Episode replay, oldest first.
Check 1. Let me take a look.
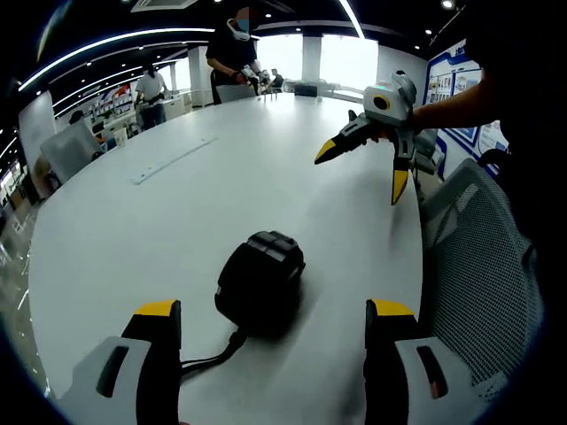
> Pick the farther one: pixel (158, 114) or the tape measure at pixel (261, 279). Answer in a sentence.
Of pixel (158, 114) and the tape measure at pixel (261, 279), the more distant from the viewpoint is pixel (158, 114).
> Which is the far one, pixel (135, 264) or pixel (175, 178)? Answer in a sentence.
Measured from the camera, the farther of pixel (135, 264) and pixel (175, 178) is pixel (175, 178).
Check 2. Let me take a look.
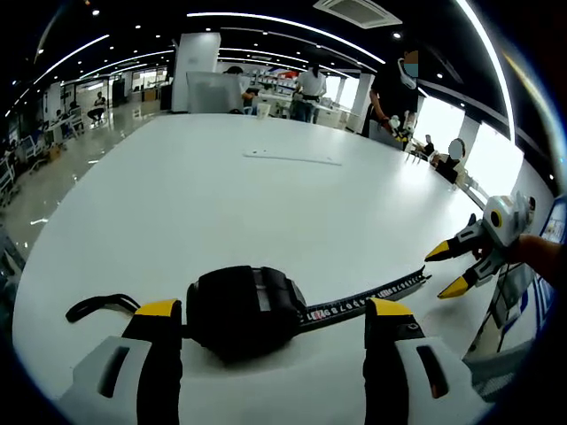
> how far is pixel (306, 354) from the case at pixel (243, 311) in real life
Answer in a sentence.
The case at pixel (243, 311) and pixel (306, 354) are 106 millimeters apart.
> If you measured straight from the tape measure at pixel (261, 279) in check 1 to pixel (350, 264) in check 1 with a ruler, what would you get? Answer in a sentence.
A straight line from the tape measure at pixel (261, 279) in check 1 to pixel (350, 264) in check 1 would be 147 millimeters long.
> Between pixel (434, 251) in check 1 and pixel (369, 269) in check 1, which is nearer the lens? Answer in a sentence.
Of pixel (369, 269) in check 1 and pixel (434, 251) in check 1, the lower depth value goes to pixel (369, 269) in check 1.
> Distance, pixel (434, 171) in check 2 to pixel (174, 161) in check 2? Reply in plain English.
Straight-line distance, pixel (434, 171) in check 2 to pixel (174, 161) in check 2: 1707 millimeters.
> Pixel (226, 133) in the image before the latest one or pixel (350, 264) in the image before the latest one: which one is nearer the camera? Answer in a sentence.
Of pixel (226, 133) in the image before the latest one and pixel (350, 264) in the image before the latest one, the camera is closer to pixel (350, 264) in the image before the latest one.
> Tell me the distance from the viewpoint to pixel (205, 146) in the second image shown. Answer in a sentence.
In camera coordinates, pixel (205, 146) in the second image shown has a depth of 476 millimeters.
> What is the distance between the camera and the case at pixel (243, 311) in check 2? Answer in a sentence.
Relative to the camera, the case at pixel (243, 311) in check 2 sits at a depth of 93 millimeters.
